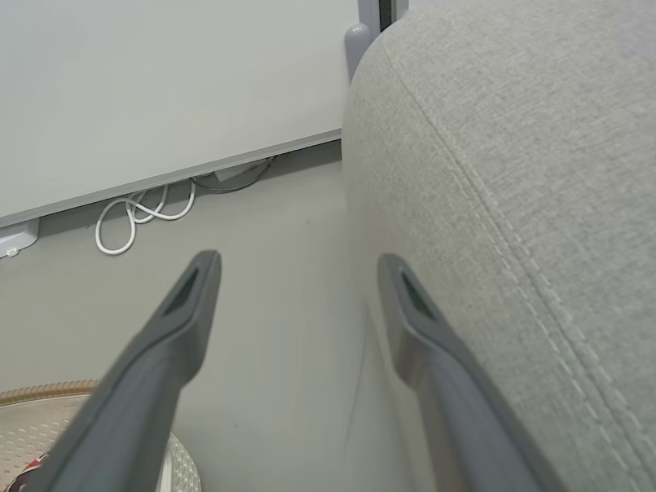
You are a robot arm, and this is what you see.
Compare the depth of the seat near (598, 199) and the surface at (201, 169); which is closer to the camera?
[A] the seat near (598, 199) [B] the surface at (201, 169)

A

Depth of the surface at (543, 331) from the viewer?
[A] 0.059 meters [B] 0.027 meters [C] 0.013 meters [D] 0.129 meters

D

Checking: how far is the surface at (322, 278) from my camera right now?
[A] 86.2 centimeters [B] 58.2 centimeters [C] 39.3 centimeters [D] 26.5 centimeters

B

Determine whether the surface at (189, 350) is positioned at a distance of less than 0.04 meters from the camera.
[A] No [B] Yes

A

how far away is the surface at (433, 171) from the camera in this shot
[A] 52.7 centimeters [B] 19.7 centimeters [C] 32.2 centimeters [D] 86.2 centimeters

B

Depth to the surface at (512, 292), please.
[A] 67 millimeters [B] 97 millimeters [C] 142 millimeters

C

